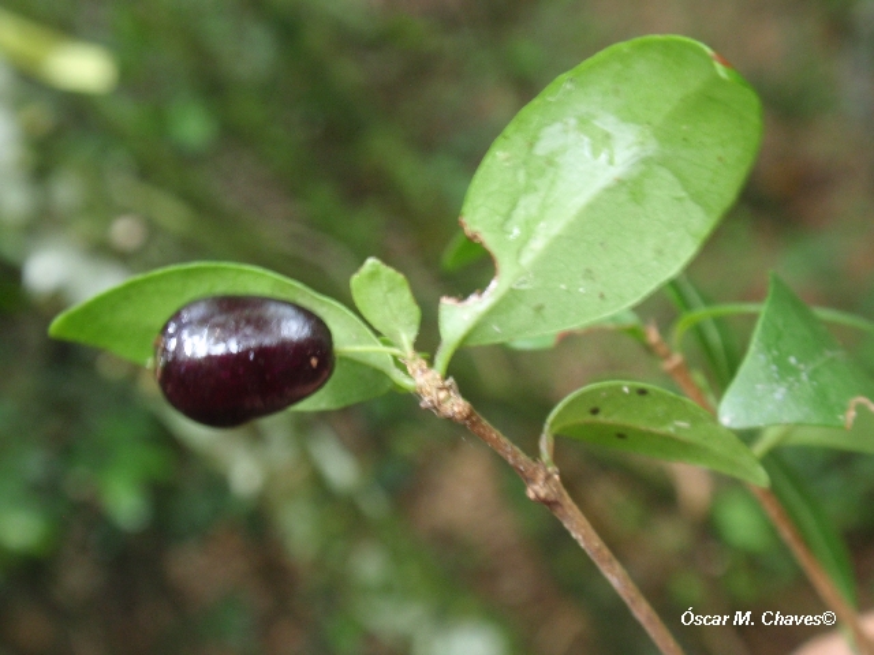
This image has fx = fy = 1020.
1. how long is the leaf blade at (604, 187)
Use a full sentence.
Based on the photo, the length of the leaf blade at (604, 187) is estimated at 2.8 cm.
2. I want to know how far the leaf blade at (604, 187) is from the camera. Use a full sentence.
The leaf blade at (604, 187) has a depth from the camera of 7.1 cm.
3. So how far away from us is the green leaf at (191, 281) in this picture? Use a full sentence.
Looking through the camera, the green leaf at (191, 281) is about 7.6 cm away.
4. The green leaf at (191, 281): how wide? Use a full sentence.
The physical width of the green leaf at (191, 281) comes out to 1.2 cm.
5. Quick check: width of the glossy black fruit? Use a full sentence.
The glossy black fruit measures 0.9 cm across.
6. How wide does the hand have to open to take the leaf blade at (604, 187)? Use a full sentence.
A gripper closing on the leaf blade at (604, 187) needs an opening of about 1.6 cm.
7. Can you estimate how far the glossy black fruit at (241, 358) is from the leaf blade at (604, 187)? Use a full sentence.
As the crow flies, the leaf blade at (604, 187) to the glossy black fruit at (241, 358) is 2.8 cm.
8. Give the true size of the glossy black fruit along its longest axis. Use a full sentence.
In the real world, the longest dimension of the glossy black fruit is about 1.2 cm.
